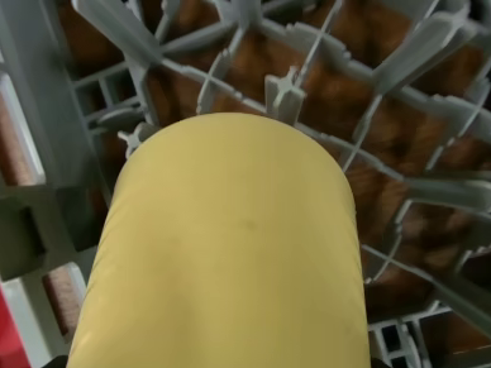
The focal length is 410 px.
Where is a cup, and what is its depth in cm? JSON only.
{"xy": [220, 291], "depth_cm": 7.1}
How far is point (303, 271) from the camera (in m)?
0.076
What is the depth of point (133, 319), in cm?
7.1
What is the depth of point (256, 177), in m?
0.083
